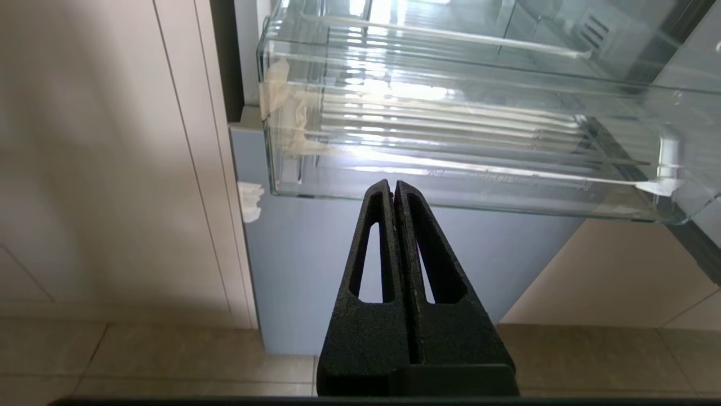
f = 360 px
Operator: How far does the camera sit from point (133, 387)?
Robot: 0.985 m
